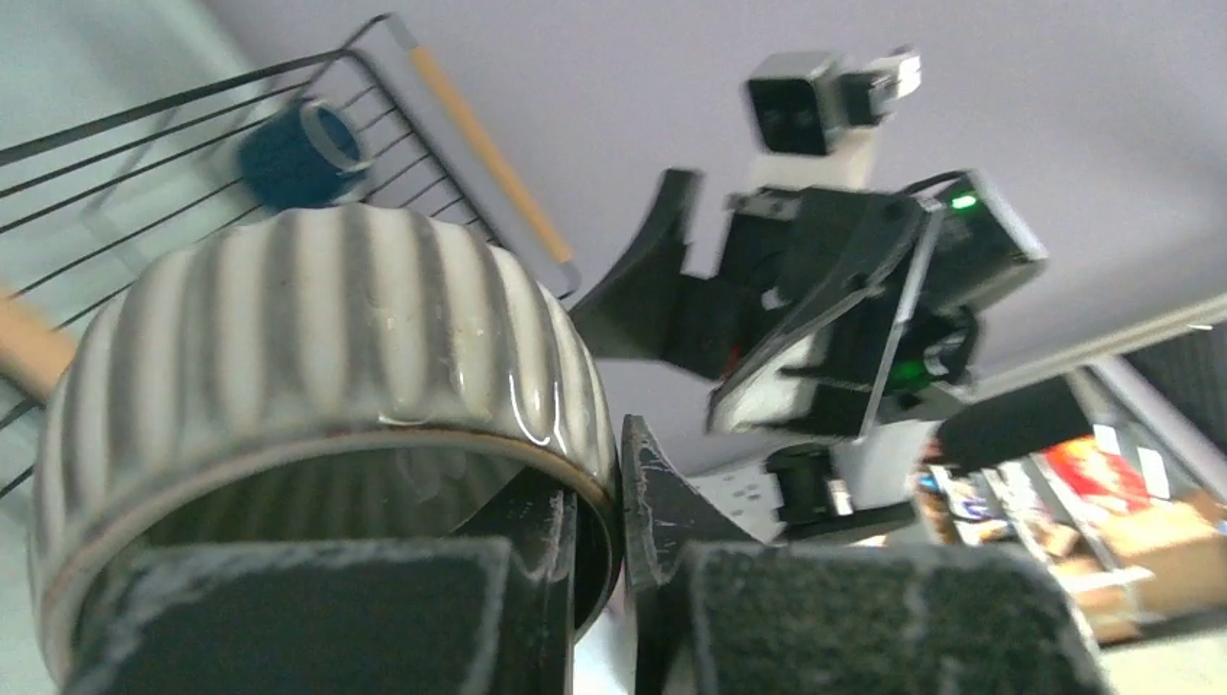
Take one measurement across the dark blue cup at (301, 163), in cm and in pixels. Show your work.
Real span: about 11.1 cm
Opposite edges: (253, 197), (355, 128)
Span in pixels = sqrt((355 - 253)^2 + (197 - 128)^2) = 123 px
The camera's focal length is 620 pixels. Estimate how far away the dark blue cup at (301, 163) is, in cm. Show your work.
Distance from the camera = focal length * real span / span in pixels = 620 * 11.1 / 123 = 56.0 cm
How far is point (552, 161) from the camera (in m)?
0.73
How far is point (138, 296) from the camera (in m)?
0.09
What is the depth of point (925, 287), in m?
0.32
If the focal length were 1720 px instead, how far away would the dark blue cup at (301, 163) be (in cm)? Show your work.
Distance from the camera = focal length * real span / span in pixels = 1720 * 11.1 / 123 = 155.2 cm
